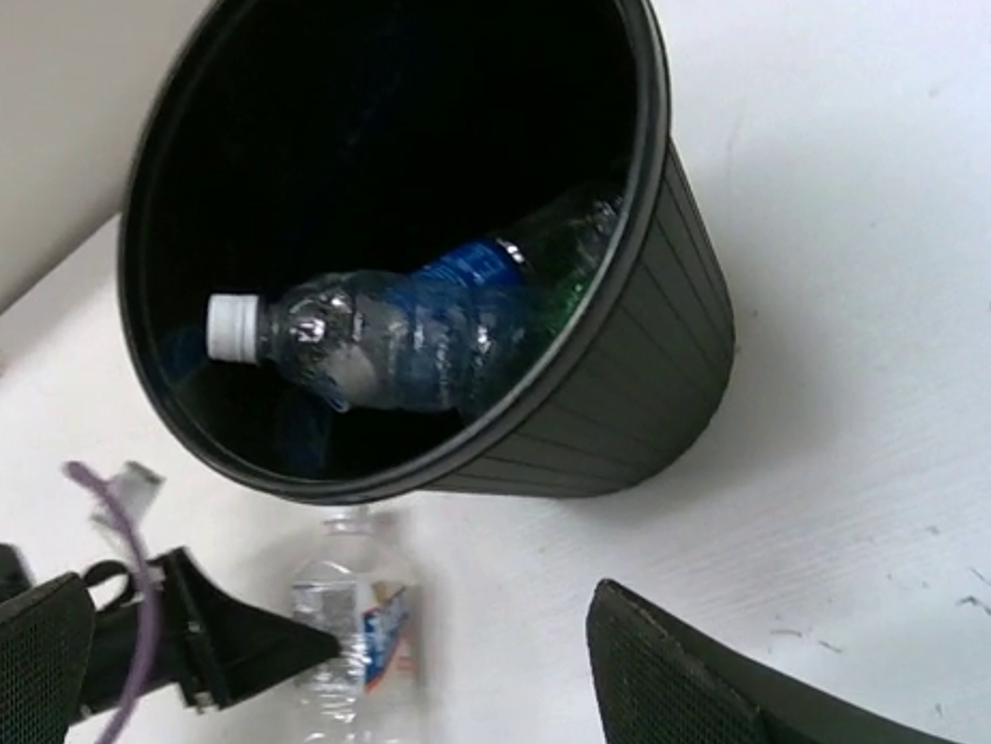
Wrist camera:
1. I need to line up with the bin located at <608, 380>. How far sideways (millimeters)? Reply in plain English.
The left/right gap between the gripper fingers and the bin located at <608, 380> measures 92mm to the right.
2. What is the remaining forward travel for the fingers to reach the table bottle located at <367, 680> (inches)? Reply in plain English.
In the pointing direction, the distance still to close between the jaws and the table bottle located at <367, 680> is 6.6in.
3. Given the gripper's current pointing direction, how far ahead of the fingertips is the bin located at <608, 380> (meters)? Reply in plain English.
The fingertips would come level with the bin located at <608, 380> after a forward move of 0.149m.
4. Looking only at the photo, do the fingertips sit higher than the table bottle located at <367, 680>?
Yes.
